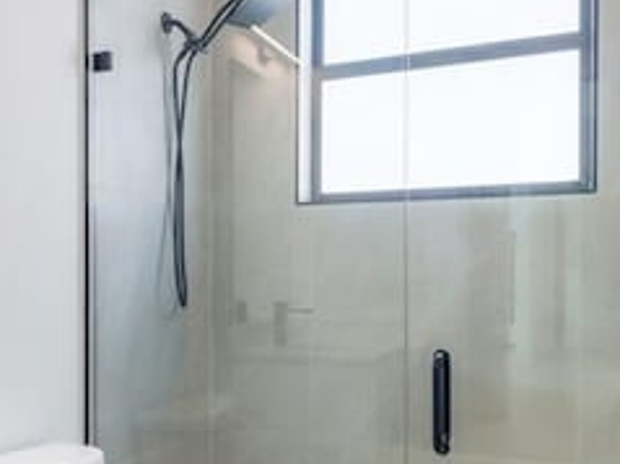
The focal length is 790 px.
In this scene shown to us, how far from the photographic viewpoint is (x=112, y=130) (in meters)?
2.20

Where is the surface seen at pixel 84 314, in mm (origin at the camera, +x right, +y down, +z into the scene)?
(-613, 223, 2053)

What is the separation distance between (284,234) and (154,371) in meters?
0.58

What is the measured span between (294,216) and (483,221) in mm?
537

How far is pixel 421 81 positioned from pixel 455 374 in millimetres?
851

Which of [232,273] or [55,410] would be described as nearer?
[55,410]

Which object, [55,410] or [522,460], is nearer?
[55,410]

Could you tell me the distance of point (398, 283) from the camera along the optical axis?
236 cm

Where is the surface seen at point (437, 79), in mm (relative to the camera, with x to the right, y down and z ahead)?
(342, -424, 2444)

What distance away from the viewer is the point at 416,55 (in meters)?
2.46

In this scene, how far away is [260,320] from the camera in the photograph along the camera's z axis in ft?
8.00

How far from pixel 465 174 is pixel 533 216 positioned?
0.21 meters

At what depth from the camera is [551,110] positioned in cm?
238

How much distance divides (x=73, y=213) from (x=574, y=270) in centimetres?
135

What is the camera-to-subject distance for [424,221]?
2.37 meters

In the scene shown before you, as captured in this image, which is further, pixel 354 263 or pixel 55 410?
pixel 354 263

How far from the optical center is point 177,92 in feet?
7.94

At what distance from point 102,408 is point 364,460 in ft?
2.62

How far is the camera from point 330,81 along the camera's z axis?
99.9 inches

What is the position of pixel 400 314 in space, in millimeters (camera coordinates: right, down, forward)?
(250, 249, 2352)

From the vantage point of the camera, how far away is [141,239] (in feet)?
7.44
